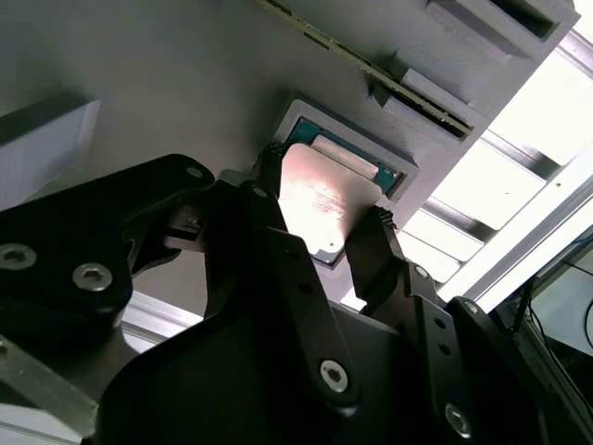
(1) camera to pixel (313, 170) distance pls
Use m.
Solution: 0.140
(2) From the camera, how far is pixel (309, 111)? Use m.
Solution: 0.134
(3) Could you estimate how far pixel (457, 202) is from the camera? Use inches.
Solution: 6.8
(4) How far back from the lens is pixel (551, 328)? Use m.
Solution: 1.191
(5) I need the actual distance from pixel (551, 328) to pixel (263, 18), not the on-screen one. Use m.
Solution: 1.427
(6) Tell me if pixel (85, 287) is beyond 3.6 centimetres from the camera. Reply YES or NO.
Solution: YES
